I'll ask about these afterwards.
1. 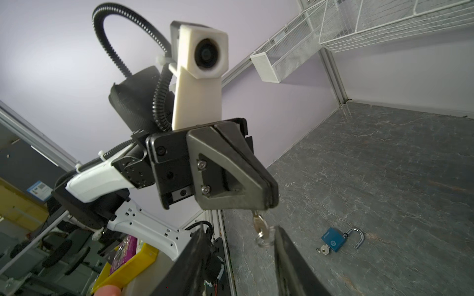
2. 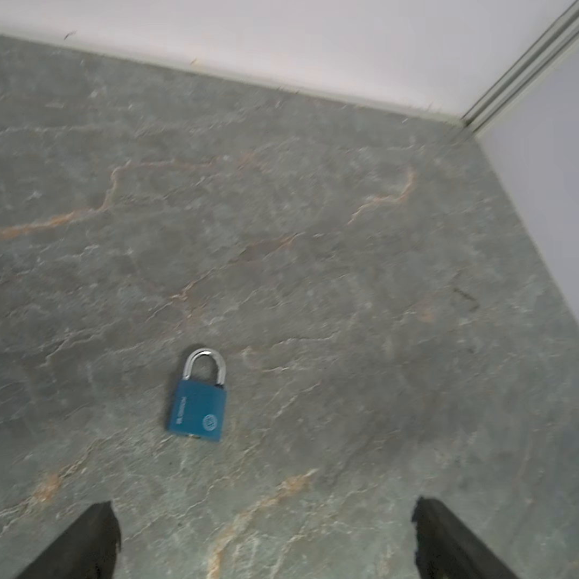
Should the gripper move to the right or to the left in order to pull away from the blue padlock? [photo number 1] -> Left
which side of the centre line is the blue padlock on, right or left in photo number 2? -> Left
